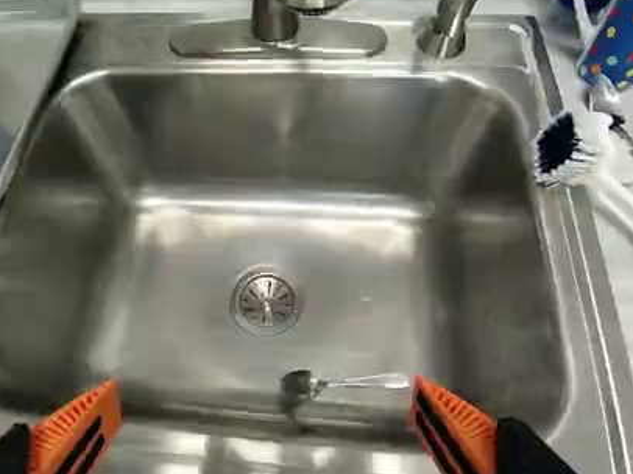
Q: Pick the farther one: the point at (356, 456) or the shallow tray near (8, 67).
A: shallow tray near (8, 67)
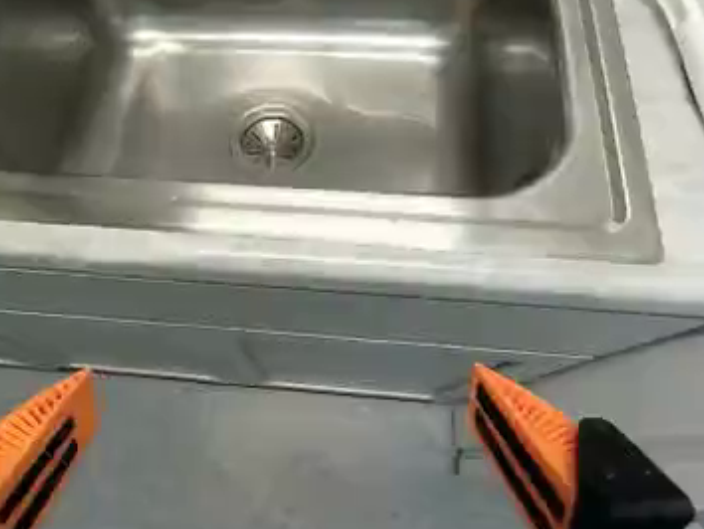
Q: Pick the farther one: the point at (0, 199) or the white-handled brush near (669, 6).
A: white-handled brush near (669, 6)
